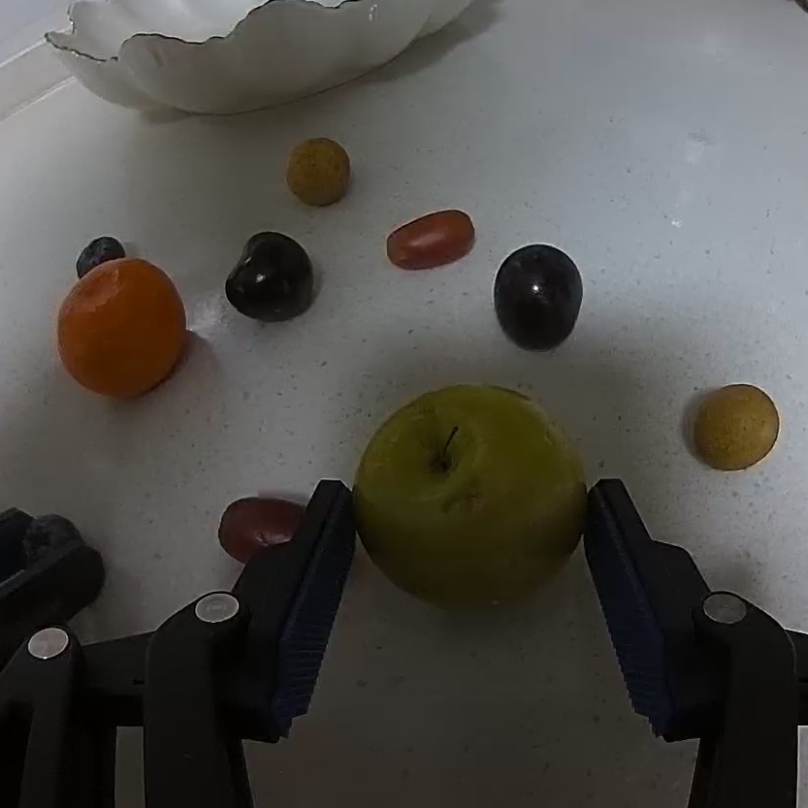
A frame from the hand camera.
The green apple at column 468, row 486 measures 4.1 cm across.
Of the tiny yellow fruit at column 738, row 420 and the green apple at column 468, row 486, nearest the camera position is the green apple.
The camera is separated from the white scalloped bowl at column 285, row 9 by 20.7 cm.
